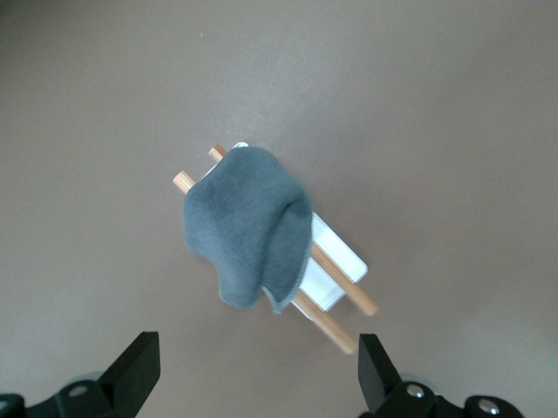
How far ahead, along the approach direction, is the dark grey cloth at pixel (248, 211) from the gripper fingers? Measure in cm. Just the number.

14.2

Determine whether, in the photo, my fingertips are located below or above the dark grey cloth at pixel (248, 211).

Below

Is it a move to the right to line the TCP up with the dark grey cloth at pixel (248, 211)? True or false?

False

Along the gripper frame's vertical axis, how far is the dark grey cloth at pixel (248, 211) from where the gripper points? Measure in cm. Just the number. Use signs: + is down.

-5.1

